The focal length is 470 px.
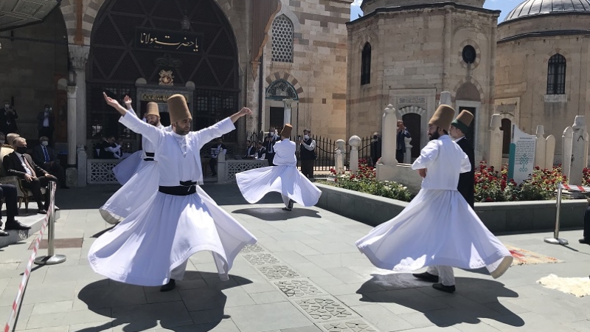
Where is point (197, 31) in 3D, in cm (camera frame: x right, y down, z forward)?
(-397, -547, 1916)

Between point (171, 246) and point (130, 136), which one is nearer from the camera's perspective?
point (171, 246)

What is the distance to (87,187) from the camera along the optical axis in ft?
49.9

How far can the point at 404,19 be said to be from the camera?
22938 millimetres

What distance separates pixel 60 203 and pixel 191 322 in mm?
8979

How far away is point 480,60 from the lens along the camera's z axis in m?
23.5

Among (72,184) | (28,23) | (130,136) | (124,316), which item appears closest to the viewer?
(124,316)

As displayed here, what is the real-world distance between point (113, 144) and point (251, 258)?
11.3m

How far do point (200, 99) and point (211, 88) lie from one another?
66 cm

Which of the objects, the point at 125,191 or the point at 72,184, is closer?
the point at 125,191

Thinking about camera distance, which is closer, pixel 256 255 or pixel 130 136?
pixel 256 255

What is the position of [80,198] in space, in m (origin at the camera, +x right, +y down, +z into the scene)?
(-5.73, 0.88, 12.60)

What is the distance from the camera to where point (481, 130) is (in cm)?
2378

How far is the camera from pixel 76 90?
1608 cm

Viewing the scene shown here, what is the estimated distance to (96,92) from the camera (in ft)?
58.7

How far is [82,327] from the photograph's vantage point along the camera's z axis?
13.5ft

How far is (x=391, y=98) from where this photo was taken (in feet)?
77.2

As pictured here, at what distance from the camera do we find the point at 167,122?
1936cm

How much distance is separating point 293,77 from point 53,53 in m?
12.2

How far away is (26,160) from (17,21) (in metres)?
3.78

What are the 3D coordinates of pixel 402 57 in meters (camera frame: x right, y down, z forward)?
(5.28, -5.36, 23.20)

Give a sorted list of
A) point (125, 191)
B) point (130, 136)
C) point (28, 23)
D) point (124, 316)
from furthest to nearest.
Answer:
point (130, 136)
point (28, 23)
point (125, 191)
point (124, 316)

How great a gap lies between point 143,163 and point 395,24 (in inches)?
702
